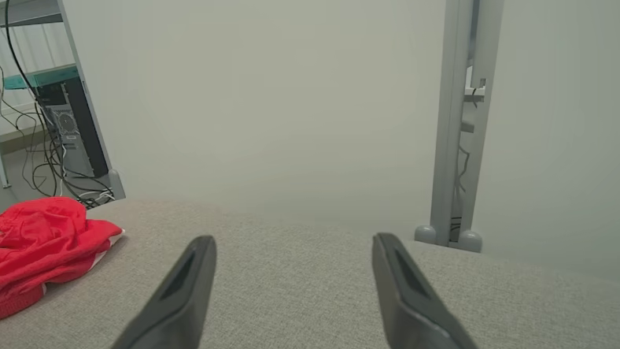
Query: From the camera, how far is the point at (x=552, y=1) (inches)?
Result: 21.3 in
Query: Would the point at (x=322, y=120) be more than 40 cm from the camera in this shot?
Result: yes
